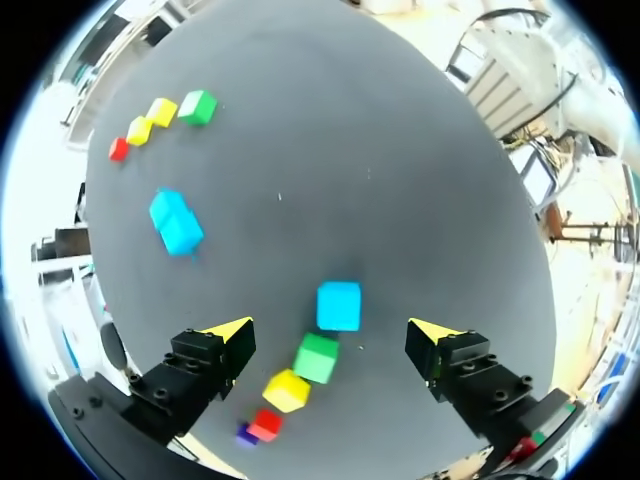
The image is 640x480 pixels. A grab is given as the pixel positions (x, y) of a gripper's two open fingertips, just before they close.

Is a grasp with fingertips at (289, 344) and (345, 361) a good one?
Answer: Yes

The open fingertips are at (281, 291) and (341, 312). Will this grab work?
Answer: No

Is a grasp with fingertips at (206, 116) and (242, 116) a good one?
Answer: No

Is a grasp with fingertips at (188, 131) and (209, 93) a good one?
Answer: Yes

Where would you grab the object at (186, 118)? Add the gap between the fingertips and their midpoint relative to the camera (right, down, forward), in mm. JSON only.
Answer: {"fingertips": [[181, 143], [224, 82]], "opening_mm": 88, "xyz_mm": [-148, -154, 173]}

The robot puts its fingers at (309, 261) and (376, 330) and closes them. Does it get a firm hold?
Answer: Yes

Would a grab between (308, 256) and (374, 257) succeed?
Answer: No

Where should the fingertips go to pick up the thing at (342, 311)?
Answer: [[309, 300], [372, 302]]

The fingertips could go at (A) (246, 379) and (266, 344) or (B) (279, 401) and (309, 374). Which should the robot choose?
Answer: B

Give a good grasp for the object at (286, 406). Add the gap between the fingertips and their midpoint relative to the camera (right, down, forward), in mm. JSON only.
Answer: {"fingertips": [[270, 368], [309, 401]], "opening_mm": 56, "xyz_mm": [-40, 144, 177]}

